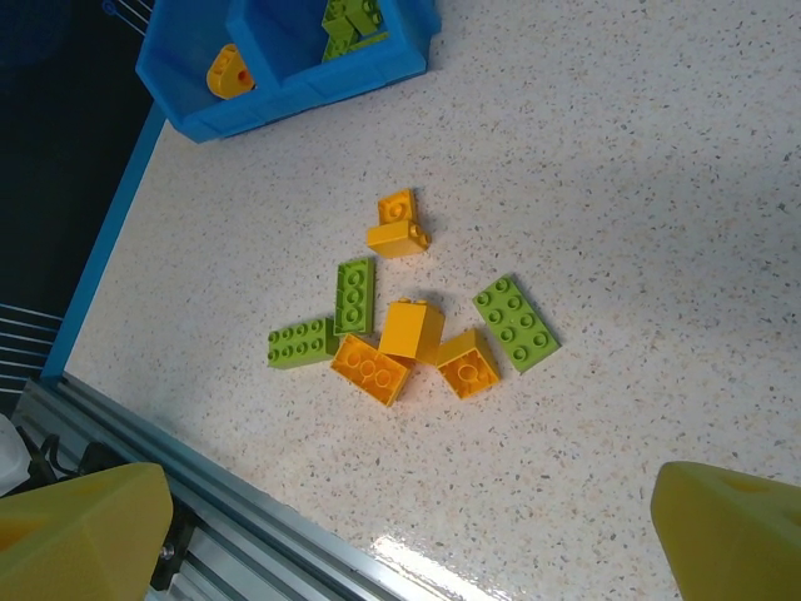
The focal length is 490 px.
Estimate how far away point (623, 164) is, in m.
0.34
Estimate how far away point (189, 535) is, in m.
0.44
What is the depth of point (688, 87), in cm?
32.7
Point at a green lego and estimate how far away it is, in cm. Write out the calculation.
Location: (516, 324)
Endpoints: (488, 288), (540, 360)
Apparent span = √((540 - 488)² + (360 - 288)²) = 89 px
Physical span ≈ 6.3 cm
Distance = focal length · physical span / apparent span = 490 · 6.3 / 89 = 34.7 cm
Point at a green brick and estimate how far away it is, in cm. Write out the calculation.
Location: (354, 274)
Endpoints: (353, 332), (355, 260)
Apparent span = √((355 - 353)² + (332 - 260)²) = 72 px
Physical span ≈ 6.3 cm
Distance = focal length · physical span / apparent span = 490 · 6.3 / 72 = 42.9 cm
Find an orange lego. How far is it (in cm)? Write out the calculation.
Location: (379, 374)
Endpoints: (359, 387), (379, 351)
Apparent span = √((379 - 359)² + (387 - 351)²) = 41 px
Physical span ≈ 3.1 cm
Distance = focal length · physical span / apparent span = 490 · 3.1 / 41 = 37.0 cm
